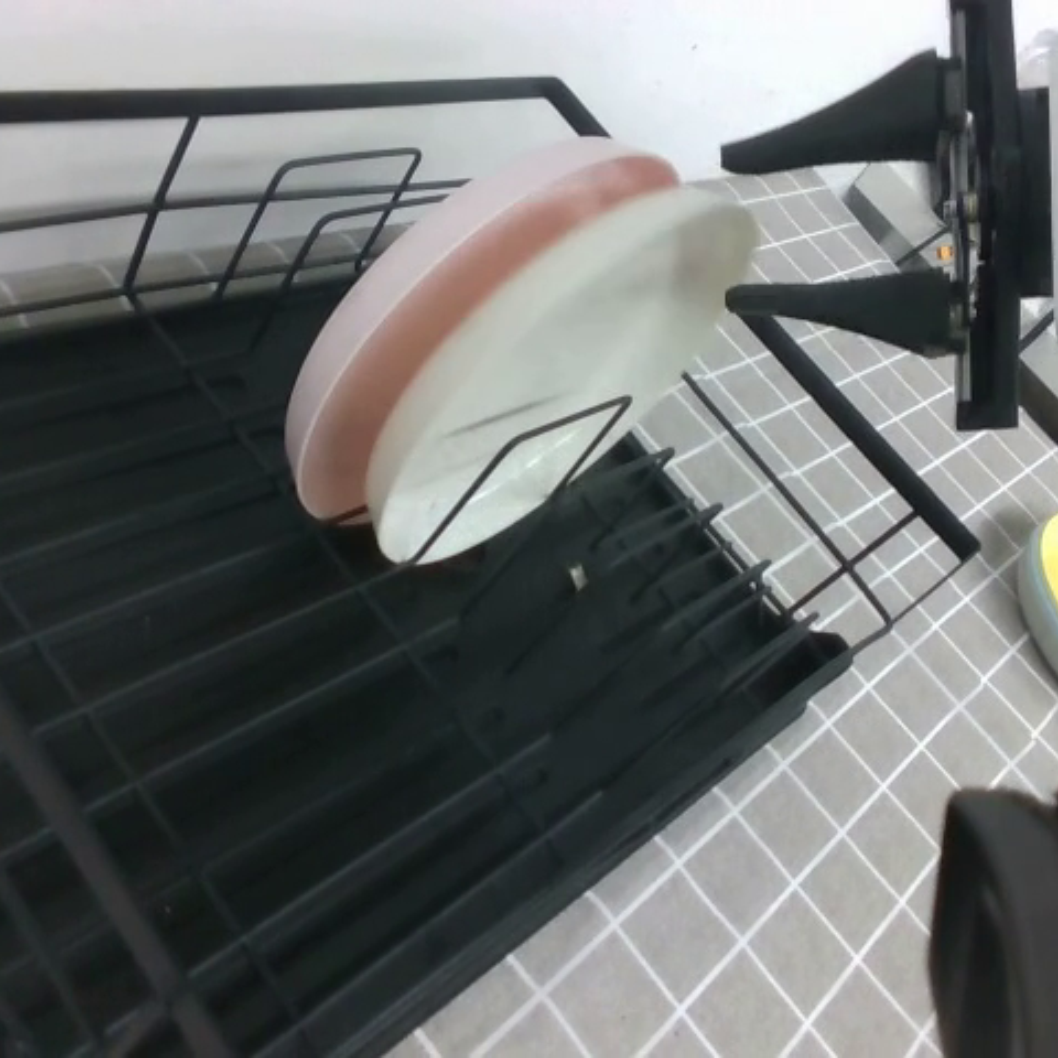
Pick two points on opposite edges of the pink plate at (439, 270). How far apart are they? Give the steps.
Physical size: about 15.1 cm
Edges: (292, 462), (605, 140)
Apparent size = sqrt((605 - 292)^2 + (462 - 140)^2) = 449 px
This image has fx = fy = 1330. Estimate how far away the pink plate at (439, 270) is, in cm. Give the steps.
Distance from the camera = focal length * physical size / apparent size = 1330 * 15.1 / 449 = 44.7 cm
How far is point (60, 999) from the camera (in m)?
0.38
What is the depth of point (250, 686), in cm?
48.0
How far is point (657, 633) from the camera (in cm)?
58.9
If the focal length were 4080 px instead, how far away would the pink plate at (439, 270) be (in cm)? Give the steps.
Distance from the camera = focal length * physical size / apparent size = 4080 * 15.1 / 449 = 137.2 cm
